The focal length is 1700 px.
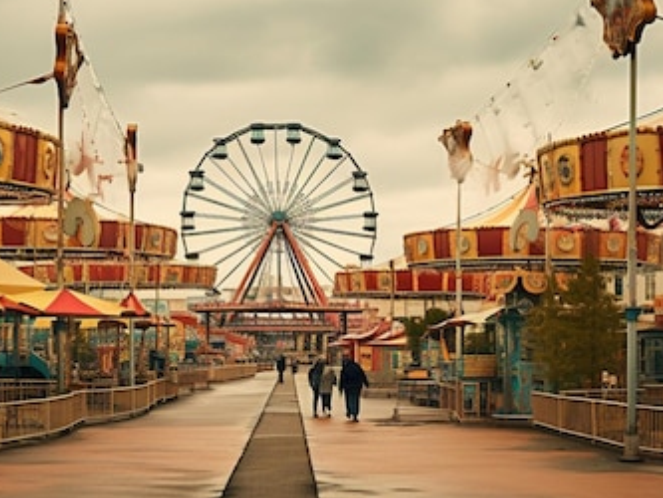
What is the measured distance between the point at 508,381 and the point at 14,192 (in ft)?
39.6

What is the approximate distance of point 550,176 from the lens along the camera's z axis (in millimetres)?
34697

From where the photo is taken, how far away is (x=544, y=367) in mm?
37028

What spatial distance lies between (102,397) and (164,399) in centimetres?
1042

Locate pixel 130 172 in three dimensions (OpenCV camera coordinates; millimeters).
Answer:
(-5774, -2201, 48666)

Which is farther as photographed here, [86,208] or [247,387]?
[247,387]

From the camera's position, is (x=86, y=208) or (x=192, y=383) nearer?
(x=86, y=208)

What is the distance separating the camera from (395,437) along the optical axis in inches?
1220

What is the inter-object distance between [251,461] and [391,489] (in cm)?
538

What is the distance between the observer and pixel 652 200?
34.4m

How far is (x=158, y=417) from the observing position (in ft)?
128

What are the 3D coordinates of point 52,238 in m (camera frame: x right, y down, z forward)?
(-10.15, -0.40, 61.68)

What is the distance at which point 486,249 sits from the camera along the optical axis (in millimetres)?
59182

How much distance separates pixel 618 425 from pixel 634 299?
402cm

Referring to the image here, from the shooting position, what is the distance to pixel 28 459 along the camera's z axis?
24531mm

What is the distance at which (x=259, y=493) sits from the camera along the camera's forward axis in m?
19.7

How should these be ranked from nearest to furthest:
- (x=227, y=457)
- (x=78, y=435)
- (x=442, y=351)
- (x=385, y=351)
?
(x=227, y=457) → (x=78, y=435) → (x=442, y=351) → (x=385, y=351)

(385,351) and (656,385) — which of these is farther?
(385,351)

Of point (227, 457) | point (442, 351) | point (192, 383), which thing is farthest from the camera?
point (192, 383)

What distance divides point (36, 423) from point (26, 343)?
21.7m

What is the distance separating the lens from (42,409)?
2922 cm

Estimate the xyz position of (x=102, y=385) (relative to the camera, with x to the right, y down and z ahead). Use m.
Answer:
(-6.21, 3.70, 46.00)

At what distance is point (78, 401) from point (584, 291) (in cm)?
1049
